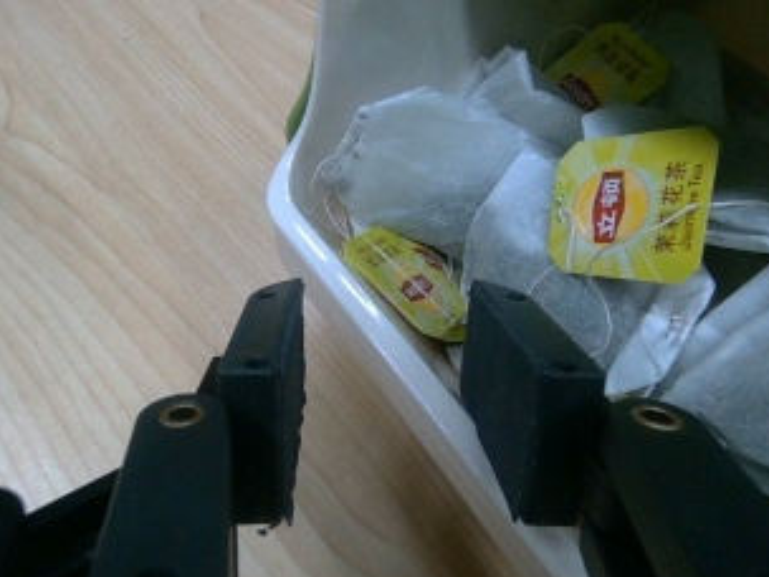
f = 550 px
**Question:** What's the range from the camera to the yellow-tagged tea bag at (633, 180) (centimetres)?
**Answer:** 11 cm

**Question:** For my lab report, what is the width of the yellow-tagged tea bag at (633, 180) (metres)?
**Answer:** 0.03 m

